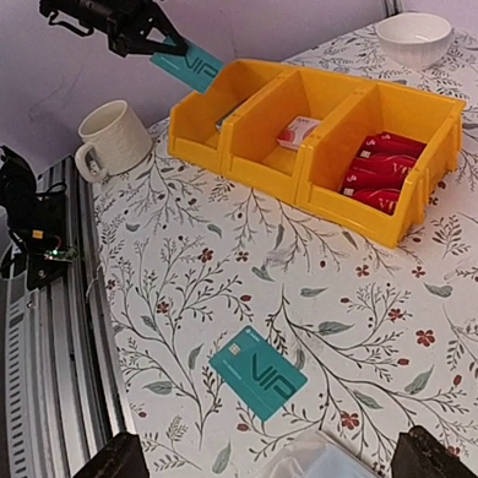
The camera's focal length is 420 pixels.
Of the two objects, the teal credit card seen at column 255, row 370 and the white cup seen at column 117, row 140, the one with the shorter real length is the teal credit card.
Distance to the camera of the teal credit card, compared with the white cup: closer.
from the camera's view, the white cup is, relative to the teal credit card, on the left.
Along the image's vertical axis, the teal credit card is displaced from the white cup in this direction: down.
